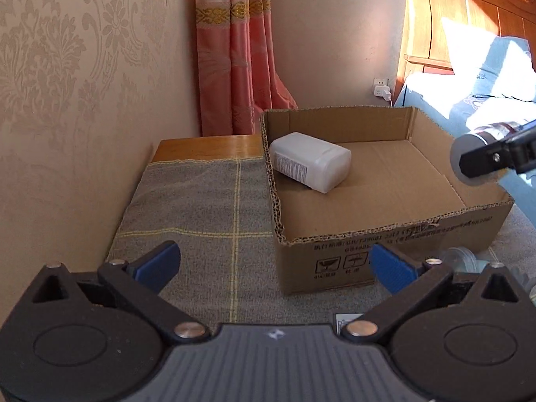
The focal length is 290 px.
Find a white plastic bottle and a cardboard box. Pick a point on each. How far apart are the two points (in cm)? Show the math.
White plastic bottle: at (317, 163), depth ≈ 32.2 cm
Cardboard box: at (400, 196), depth ≈ 33.7 cm
Offset in the image plane ≈ 11.4 cm
Depth offset = 33.7 - 32.2 = 1.5 cm
Distance = sqrt(offset in the image plane^2 + depth offset^2) = sqrt(11.4^2 + 1.5^2) = 11.5 cm
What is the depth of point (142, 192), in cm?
36.5
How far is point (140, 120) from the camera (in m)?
0.41
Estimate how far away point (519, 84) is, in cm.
107.5
